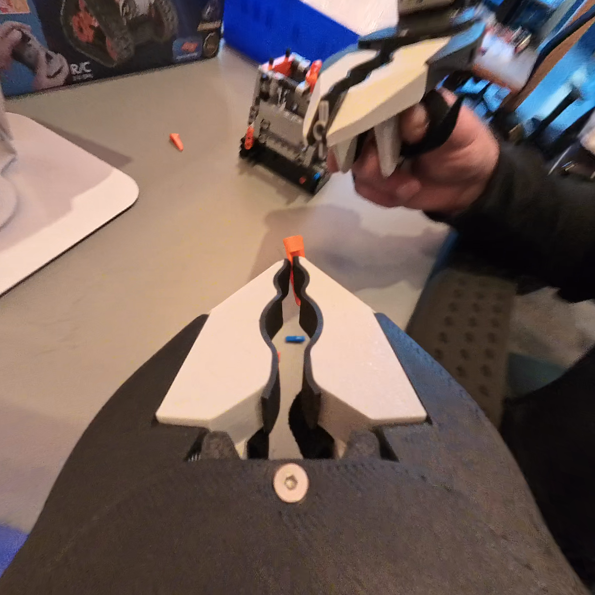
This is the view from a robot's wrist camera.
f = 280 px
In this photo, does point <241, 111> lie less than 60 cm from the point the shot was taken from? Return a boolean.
true

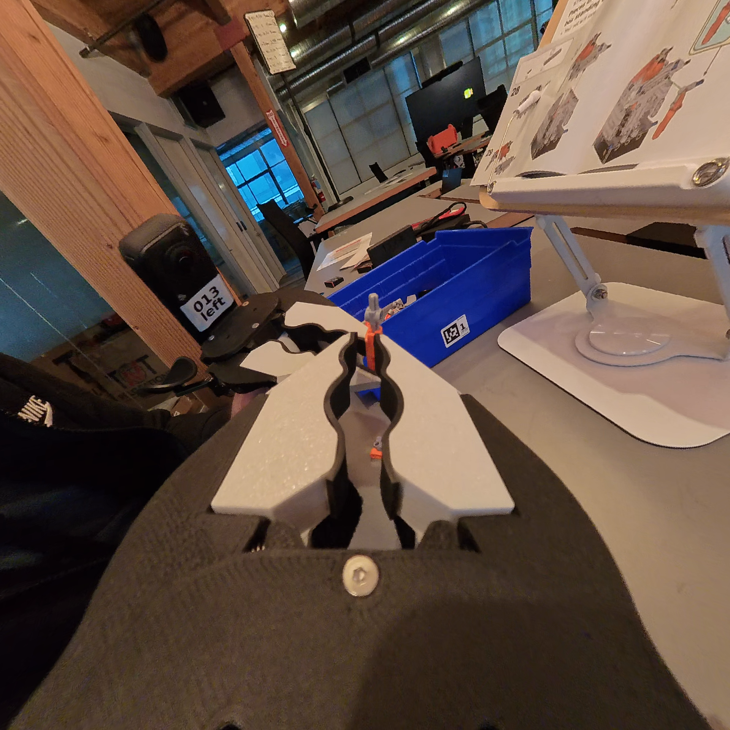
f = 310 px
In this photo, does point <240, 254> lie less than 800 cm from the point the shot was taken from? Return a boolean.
true

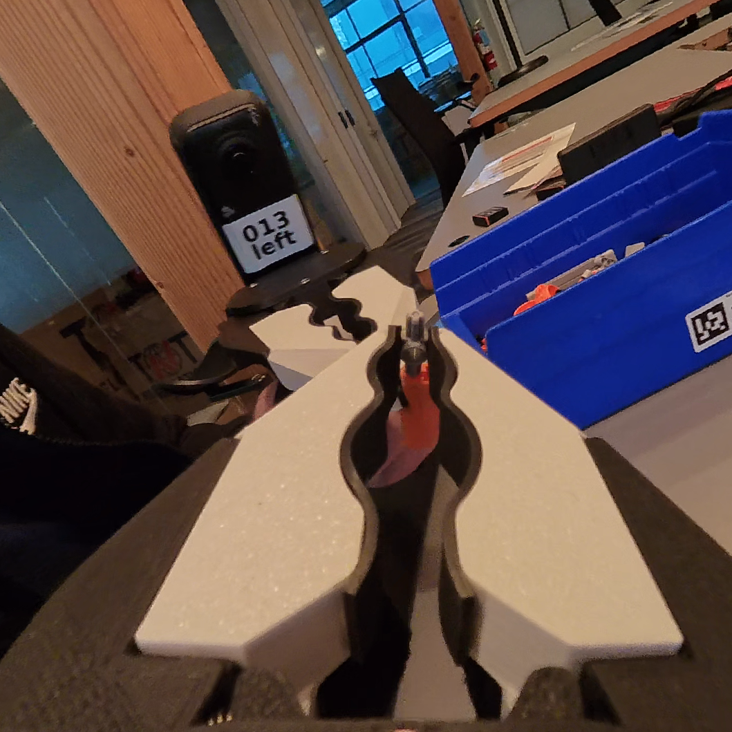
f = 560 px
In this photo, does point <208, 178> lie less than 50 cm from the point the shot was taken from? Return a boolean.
true

